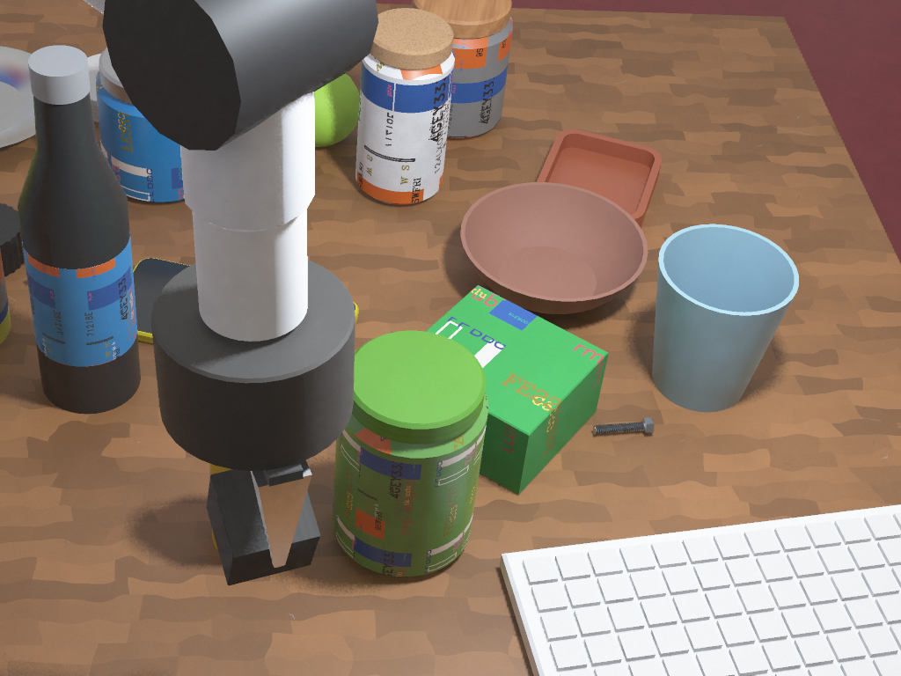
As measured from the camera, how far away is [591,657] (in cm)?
78.9

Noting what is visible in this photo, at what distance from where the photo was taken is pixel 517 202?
3.465 ft

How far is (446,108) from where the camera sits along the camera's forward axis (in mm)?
1046

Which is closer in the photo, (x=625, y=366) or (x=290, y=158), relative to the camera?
(x=290, y=158)

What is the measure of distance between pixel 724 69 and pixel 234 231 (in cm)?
80.4

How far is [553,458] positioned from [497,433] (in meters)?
0.060

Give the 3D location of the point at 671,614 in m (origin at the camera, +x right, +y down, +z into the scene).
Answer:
(0.120, 0.151, 0.814)

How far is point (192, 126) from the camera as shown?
0.501 meters

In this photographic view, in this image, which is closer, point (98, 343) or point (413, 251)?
point (98, 343)

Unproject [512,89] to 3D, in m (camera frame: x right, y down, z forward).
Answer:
(0.050, -0.201, 1.213)

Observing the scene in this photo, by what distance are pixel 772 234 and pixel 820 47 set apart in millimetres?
1537

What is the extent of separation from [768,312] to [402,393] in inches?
9.72

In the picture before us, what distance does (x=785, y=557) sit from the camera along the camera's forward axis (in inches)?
33.67

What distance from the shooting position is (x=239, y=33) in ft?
1.552

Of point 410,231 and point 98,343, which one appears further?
point 410,231

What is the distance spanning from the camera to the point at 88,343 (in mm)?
871

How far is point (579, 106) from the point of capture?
1.203 m
